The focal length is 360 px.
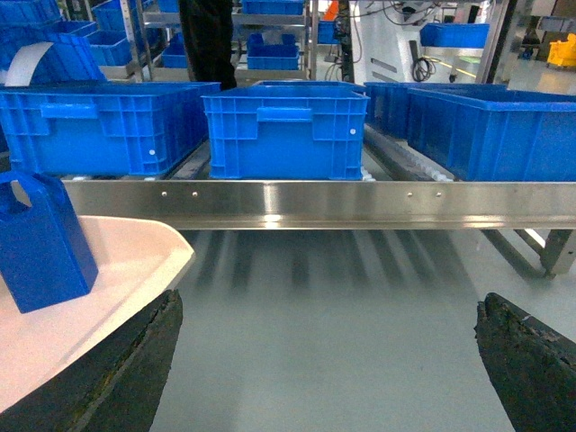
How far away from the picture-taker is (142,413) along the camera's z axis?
8.2 centimetres

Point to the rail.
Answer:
(315, 202)

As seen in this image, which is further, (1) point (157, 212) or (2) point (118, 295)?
(1) point (157, 212)

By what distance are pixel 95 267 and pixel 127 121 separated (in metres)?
0.515

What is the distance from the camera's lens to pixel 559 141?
712mm

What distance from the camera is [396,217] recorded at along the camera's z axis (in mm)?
717

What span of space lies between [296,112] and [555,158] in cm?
53.6

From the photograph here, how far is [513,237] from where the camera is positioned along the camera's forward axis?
134.3 centimetres

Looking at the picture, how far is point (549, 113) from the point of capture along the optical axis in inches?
27.24

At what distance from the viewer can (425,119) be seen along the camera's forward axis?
36.49 inches

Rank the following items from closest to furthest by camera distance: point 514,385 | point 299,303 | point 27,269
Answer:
point 514,385
point 27,269
point 299,303

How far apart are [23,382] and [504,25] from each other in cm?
143.5

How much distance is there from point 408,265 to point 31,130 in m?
1.084

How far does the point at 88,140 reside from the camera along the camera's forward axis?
72.4cm

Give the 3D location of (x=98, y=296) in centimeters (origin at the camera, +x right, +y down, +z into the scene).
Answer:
(-13.9, 5.3, 25.6)

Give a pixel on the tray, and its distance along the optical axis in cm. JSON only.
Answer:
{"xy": [118, 261], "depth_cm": 28.7}

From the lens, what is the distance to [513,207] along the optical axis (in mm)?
739

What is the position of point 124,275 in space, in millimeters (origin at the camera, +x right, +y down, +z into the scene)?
(-130, 41, 276)

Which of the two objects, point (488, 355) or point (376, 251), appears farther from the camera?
point (376, 251)
